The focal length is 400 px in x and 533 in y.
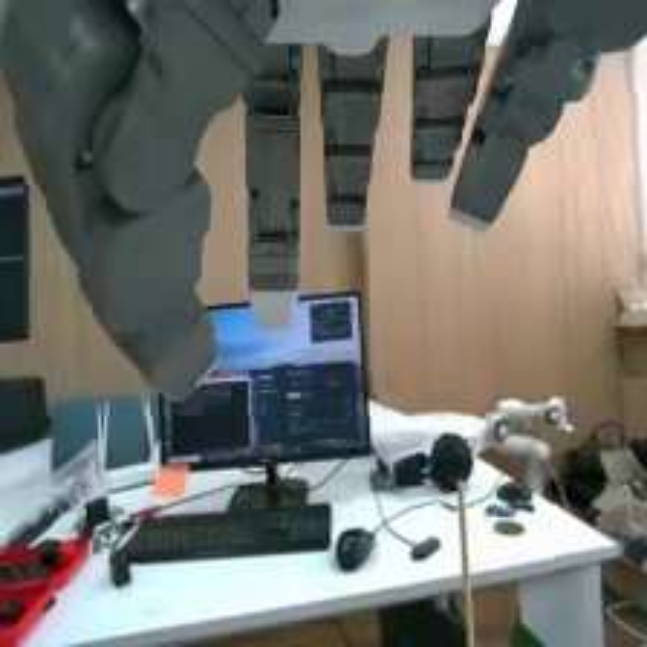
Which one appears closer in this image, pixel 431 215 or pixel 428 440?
pixel 428 440

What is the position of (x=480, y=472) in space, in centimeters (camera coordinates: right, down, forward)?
(42.3, 31.2, 108.9)

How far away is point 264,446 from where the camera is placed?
1013 mm

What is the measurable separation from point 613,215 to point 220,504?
325.6cm

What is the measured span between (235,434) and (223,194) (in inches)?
84.27

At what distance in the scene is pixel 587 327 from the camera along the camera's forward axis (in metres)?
2.912

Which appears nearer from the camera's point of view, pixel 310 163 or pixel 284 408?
pixel 284 408

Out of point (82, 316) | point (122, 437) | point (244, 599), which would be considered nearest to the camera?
point (244, 599)

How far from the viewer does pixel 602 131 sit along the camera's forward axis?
296.6cm

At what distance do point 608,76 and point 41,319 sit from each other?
14.198ft

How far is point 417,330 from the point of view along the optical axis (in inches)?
107.87

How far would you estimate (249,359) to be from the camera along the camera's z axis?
1.045 m

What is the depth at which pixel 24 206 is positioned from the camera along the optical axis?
1.023 meters

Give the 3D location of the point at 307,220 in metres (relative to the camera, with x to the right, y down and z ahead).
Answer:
(-0.149, -0.564, 2.930)

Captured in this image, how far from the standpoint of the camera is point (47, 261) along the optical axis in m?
2.715

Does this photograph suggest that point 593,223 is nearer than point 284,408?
No

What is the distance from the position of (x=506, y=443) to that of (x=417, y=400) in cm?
59.3

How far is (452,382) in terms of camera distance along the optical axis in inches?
108.72

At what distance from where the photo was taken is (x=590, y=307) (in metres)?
2.919

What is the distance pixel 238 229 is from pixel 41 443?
1952 millimetres

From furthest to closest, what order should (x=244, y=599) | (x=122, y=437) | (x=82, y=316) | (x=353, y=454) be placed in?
(x=82, y=316), (x=122, y=437), (x=353, y=454), (x=244, y=599)

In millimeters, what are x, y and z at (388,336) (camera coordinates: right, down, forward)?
(415, 73, 2713)

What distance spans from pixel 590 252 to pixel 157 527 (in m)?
3.196
